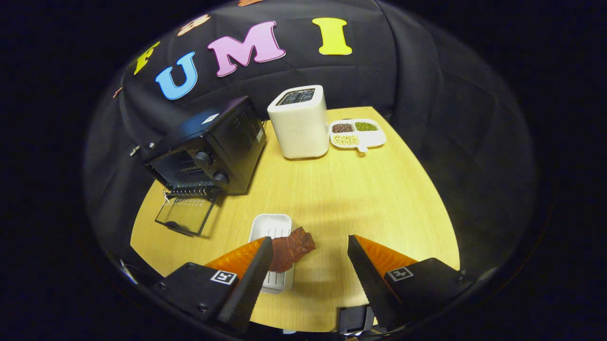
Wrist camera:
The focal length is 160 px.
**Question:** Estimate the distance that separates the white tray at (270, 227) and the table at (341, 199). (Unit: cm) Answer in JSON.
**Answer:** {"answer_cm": 14.4}

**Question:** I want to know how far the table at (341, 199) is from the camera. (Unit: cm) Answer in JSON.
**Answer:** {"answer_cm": 28.7}

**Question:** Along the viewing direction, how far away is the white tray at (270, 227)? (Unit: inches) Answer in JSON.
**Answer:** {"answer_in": 10.0}

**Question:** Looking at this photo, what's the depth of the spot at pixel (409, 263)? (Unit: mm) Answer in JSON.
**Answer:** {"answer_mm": 72}

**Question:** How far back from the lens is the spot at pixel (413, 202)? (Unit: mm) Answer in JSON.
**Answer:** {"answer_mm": 243}

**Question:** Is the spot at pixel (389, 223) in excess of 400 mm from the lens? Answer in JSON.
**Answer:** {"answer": false}

